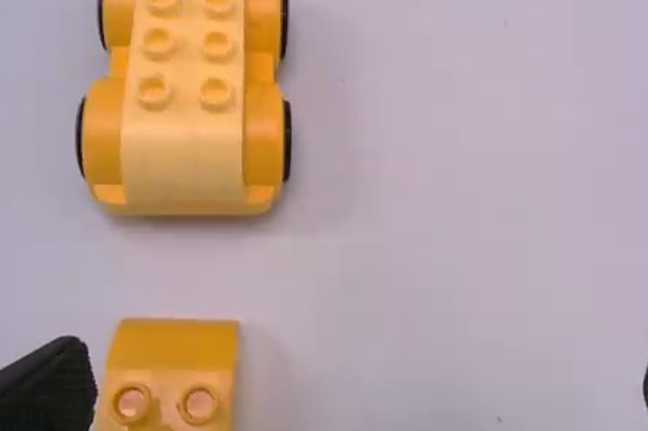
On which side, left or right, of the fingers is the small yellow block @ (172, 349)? Left
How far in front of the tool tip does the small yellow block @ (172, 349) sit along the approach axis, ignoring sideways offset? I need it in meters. ~0.040m
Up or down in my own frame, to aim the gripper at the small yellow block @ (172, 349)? Down
